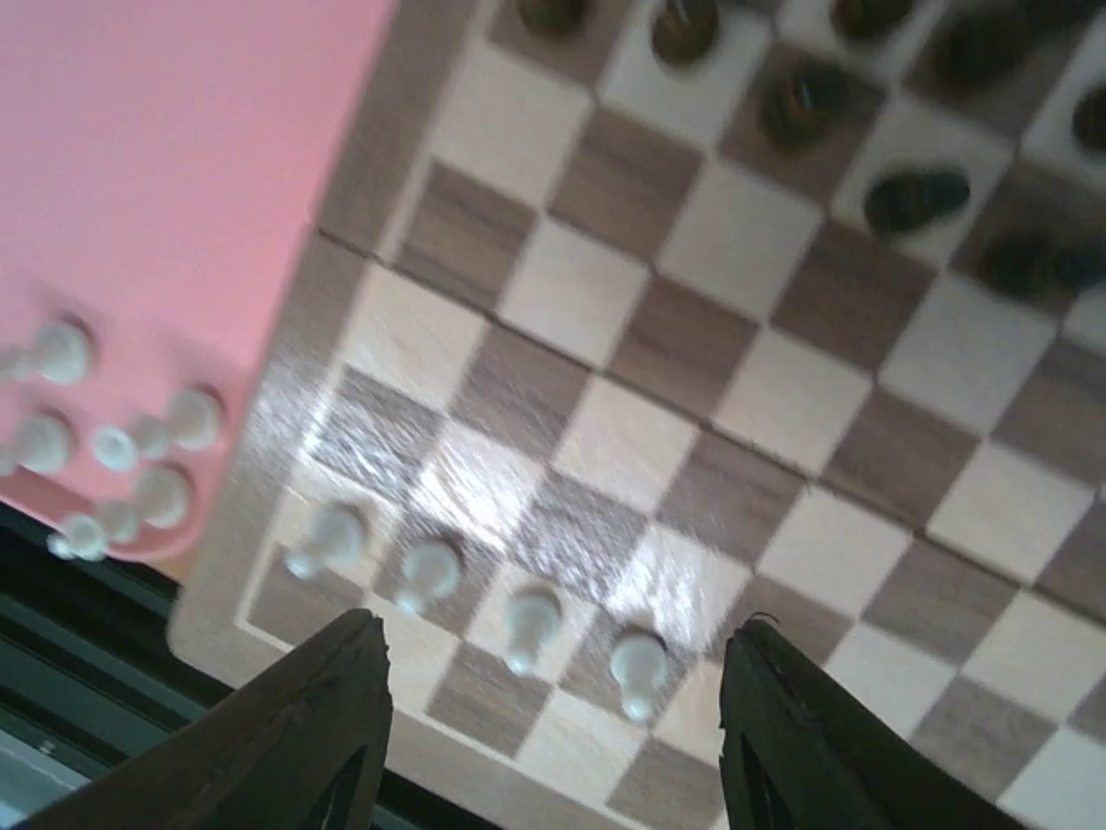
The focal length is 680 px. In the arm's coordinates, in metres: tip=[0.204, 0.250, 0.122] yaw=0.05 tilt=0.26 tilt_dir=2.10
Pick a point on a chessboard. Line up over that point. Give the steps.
Chessboard: pixel (635, 367)
Where the gripper would land: (604, 472)
Error right in the image ≈ 0.006 m
Error up in the image ≈ 0.028 m
Image right, in the arm's axes = (cos(yaw), sin(yaw)) = (cos(0.05), sin(0.05)) = (0.999, 0.050)
Image up, in the arm's axes = (-sin(yaw), cos(yaw)) = (-0.050, 0.999)
Move = error right × image right + error up × image up = 0.006 × (0.999, 0.050) + 0.028 × (-0.050, 0.999) = (0.005, 0.028) m
Target = tip + move = (0.204, 0.250) + (0.005, 0.028) = (0.209, 0.278) m
Length of the move = √(0.005² + 0.028²) = 0.028 m
Lined up before moving (within 0.02 m)? 0.028 ≥ 0.02, so no
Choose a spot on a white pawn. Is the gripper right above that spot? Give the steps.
White pawn: pixel (640, 657)
Where the gripper would land: (604, 472)
Error right in the image ≈ 0.011 m
Error up in the image ≈ -0.051 m
Image right, in the arm's axes = (cos(yaw), sin(yaw)) = (cos(0.05), sin(0.05)) = (0.999, 0.050)
Image up, in the arm's axes = (-sin(yaw), cos(yaw)) = (-0.050, 0.999)
Move = error right × image right + error up × image up = 0.011 × (0.999, 0.050) + (-0.051) × (-0.050, 0.999) = (0.014, -0.050) m
Target = tip + move = (0.204, 0.250) + (0.014, -0.050) = (0.218, 0.200) m
Length of the move = √(0.014² + (-0.050)²) = 0.052 m
Lined up (within 0.02 m)? 0.052 ≥ 0.02, so no
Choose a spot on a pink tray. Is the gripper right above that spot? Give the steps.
Pink tray: pixel (170, 128)
Where the gripper would land: (604, 472)
Error right in the image ≈ -0.132 m
Error up in the image ≈ 0.093 m
Image right, in the arm's axes = (cos(yaw), sin(yaw)) = (cos(0.05), sin(0.05)) = (0.999, 0.050)
Image up, in the arm's axes = (-sin(yaw), cos(yaw)) = (-0.050, 0.999)
Move = error right × image right + error up × image up = -0.132 × (0.999, 0.050) + 0.093 × (-0.050, 0.999) = (-0.137, 0.086) m
Target = tip + move = (0.204, 0.250) + (-0.137, 0.086) = (0.067, 0.336) m
Length of the move = √((-0.137)² + 0.086²) = 0.162 m
Lined up (within 0.02 m)? 0.162 ≥ 0.02, so no
